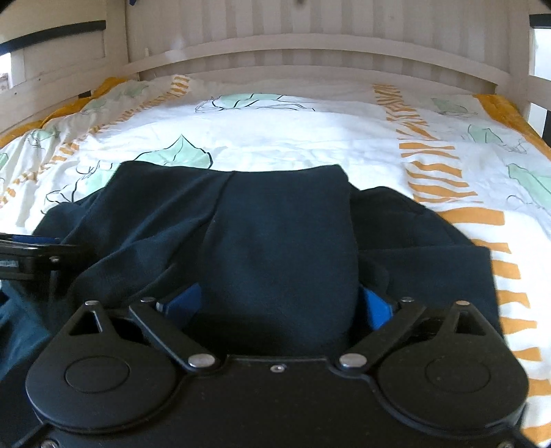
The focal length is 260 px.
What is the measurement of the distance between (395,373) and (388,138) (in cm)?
39.3

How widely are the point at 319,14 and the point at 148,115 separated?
0.71 m

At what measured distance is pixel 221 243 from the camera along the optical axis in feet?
0.46

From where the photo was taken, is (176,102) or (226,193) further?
(176,102)

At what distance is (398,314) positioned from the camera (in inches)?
3.04

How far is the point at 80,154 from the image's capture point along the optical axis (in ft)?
1.50

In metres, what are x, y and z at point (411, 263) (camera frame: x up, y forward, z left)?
(-0.022, 0.145, -0.083)

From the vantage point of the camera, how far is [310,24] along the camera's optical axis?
29.24 inches

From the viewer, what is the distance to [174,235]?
14.9 centimetres

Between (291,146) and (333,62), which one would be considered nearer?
(291,146)

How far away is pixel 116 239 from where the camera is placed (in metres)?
0.16

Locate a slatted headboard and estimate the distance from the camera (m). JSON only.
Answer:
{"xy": [310, 52], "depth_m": 0.810}

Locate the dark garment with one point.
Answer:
[276, 241]

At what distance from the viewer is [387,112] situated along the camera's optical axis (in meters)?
0.53

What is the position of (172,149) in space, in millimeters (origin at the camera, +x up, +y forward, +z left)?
(138, 411, 188)

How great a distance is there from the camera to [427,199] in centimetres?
23.4

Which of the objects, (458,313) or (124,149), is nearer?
(458,313)

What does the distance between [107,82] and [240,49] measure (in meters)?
0.66

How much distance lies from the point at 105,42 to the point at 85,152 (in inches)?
35.39
